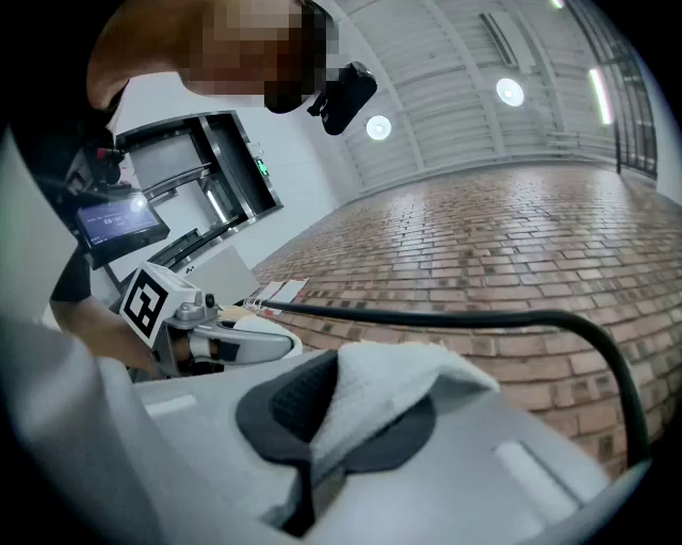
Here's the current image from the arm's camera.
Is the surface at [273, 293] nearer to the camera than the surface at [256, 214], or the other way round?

The surface at [273, 293]

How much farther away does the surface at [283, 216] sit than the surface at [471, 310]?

236.2 cm

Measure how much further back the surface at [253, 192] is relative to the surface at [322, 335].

185.7 cm

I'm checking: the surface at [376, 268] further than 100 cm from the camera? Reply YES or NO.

NO

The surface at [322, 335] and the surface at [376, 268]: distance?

42.2 cm

